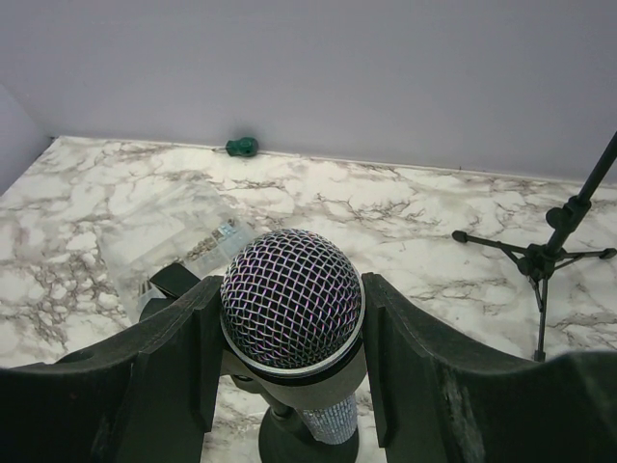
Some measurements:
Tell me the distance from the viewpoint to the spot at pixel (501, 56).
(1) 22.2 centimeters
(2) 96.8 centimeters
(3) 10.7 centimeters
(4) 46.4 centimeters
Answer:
4
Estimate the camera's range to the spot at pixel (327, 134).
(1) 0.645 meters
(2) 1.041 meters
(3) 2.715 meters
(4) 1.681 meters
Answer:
1
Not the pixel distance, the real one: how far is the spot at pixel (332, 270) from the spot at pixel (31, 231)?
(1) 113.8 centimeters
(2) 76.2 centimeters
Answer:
2
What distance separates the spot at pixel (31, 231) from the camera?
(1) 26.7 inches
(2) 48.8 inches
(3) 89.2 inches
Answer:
1
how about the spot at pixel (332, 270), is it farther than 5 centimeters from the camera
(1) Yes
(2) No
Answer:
1
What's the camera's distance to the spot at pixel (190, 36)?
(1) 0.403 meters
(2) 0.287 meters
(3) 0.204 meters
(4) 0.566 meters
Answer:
4
